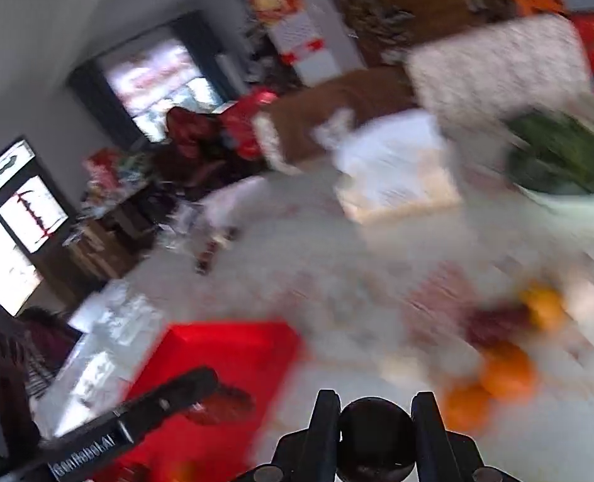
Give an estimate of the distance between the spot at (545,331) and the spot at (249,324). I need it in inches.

11 in.

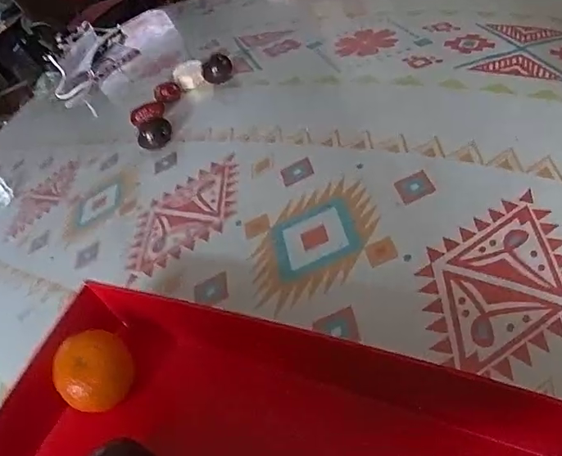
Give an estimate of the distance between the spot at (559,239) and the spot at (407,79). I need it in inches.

6 in.

